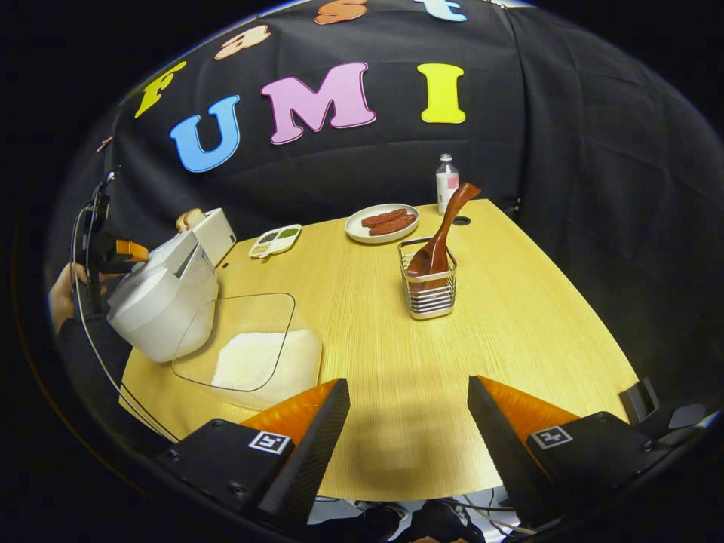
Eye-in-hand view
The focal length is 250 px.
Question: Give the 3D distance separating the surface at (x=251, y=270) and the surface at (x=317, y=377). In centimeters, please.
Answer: 44.9cm.

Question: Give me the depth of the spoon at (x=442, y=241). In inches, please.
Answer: 12.9in.

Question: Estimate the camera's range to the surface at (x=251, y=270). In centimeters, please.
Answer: 63.6cm.

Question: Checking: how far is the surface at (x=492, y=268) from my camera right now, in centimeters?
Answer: 40.6cm.

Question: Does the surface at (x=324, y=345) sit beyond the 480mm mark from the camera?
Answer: No.

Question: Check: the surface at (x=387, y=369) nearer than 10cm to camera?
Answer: No.

